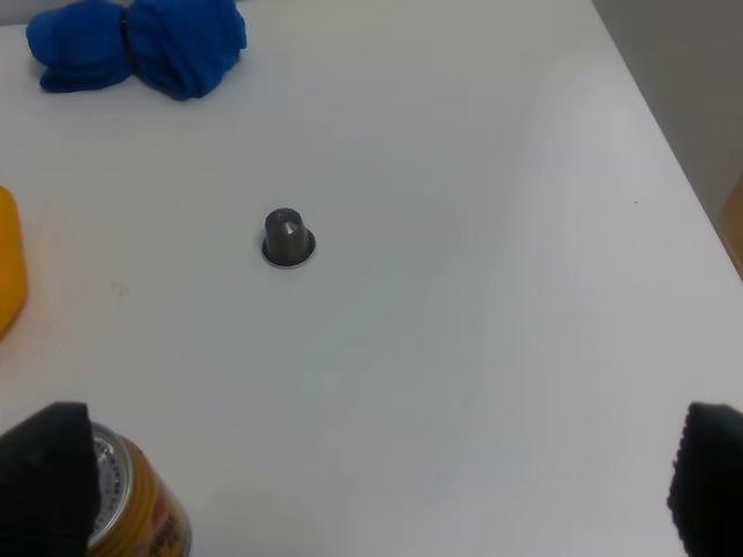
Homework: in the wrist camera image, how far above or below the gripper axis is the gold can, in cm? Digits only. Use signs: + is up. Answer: -13.0
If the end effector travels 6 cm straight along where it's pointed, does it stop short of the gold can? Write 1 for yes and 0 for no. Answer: 1
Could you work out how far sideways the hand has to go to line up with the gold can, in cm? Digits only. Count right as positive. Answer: -9.3
